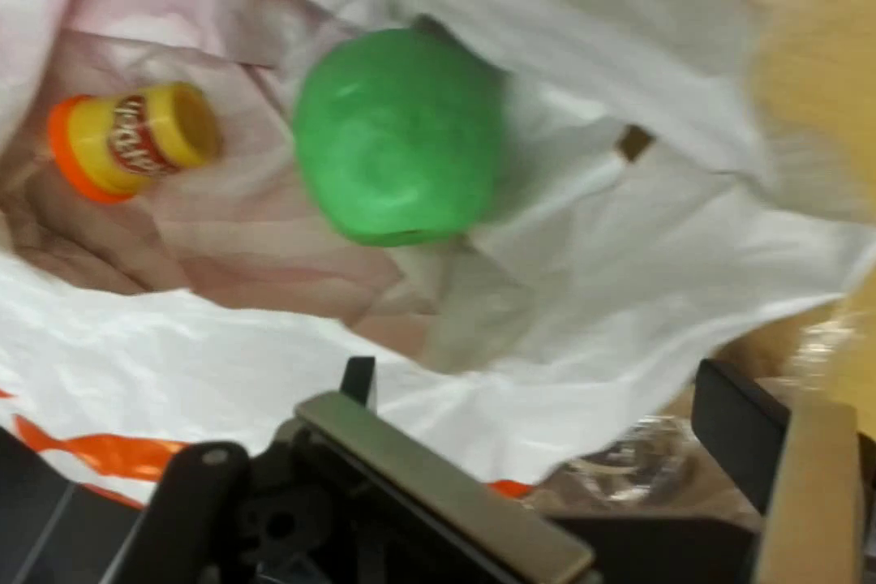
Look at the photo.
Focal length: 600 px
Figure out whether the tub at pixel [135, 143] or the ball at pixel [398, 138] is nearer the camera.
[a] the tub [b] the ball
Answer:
[b] the ball
